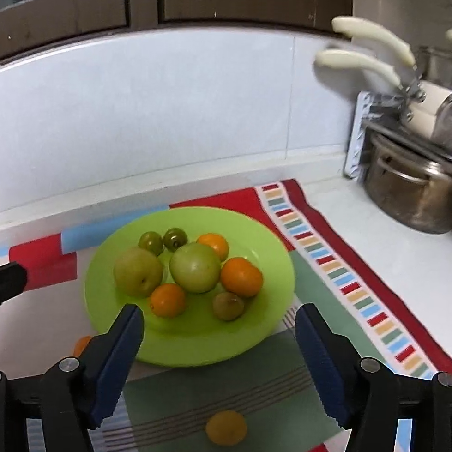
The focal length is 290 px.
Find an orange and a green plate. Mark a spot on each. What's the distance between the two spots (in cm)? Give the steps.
Orange: at (242, 276), depth ≈ 25.9 cm
Green plate: at (188, 339), depth ≈ 23.4 cm
Difference across the image ≈ 7.1 cm
Depth difference = 25.9 − 23.4 = 2.5 cm
Distance = √(difference across the image² + depth difference²) = √(7.1² + 2.5²) = 7.5 cm
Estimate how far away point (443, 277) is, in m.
0.289
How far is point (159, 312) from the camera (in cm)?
24.4
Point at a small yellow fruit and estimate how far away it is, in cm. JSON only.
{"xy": [226, 429], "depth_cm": 16.2}
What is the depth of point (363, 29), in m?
0.271
